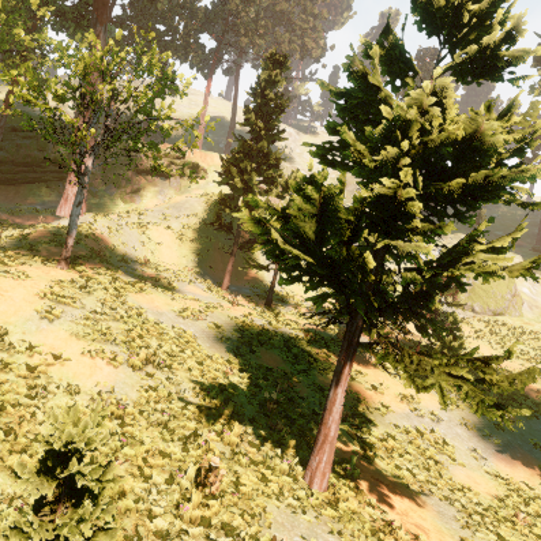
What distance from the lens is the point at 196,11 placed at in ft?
166

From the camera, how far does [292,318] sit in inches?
1073

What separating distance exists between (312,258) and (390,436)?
10003 mm

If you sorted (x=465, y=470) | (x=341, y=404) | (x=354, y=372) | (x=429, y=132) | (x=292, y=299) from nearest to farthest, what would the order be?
1. (x=429, y=132)
2. (x=341, y=404)
3. (x=465, y=470)
4. (x=354, y=372)
5. (x=292, y=299)

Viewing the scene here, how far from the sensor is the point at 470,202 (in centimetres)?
947

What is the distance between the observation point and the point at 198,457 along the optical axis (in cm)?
1143

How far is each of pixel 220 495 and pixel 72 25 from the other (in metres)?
36.4

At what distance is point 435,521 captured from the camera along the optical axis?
12.8m

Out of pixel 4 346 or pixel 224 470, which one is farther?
pixel 4 346

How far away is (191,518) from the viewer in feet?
31.6

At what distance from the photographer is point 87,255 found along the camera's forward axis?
2149 cm

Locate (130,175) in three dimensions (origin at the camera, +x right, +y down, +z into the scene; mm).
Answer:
(-13860, -9493, 41041)

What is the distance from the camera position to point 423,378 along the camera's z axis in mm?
23028

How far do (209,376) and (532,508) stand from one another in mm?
11371

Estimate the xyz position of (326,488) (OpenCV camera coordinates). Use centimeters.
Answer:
(134, 534, 1207)

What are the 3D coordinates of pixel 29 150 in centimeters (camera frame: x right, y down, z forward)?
(-2096, -1044, 3527)

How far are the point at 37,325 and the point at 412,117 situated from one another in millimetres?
12237

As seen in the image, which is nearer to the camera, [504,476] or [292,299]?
[504,476]

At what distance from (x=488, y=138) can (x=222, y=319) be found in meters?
13.8

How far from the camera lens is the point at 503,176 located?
867cm

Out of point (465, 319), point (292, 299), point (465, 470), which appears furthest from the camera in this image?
point (465, 319)

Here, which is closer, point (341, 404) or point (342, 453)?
point (341, 404)

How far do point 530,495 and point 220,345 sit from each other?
11.9 metres
